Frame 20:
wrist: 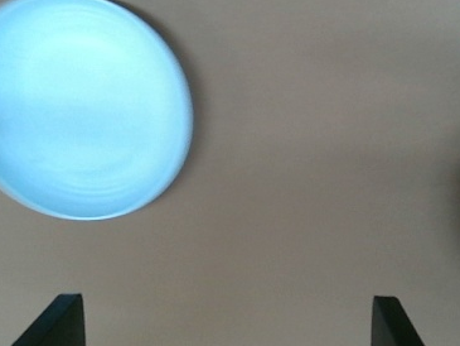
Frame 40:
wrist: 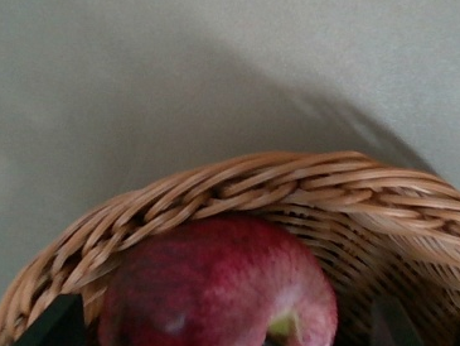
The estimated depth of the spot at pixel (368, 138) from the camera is 22.2 cm.
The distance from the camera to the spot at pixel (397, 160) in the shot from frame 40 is 22.6 cm.
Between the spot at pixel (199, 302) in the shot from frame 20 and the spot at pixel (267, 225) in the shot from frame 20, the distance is 11.1 cm.
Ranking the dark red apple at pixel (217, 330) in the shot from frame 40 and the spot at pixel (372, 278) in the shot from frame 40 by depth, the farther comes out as the spot at pixel (372, 278) in the shot from frame 40.
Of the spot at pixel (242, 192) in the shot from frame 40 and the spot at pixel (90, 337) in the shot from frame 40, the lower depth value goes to the spot at pixel (242, 192) in the shot from frame 40.
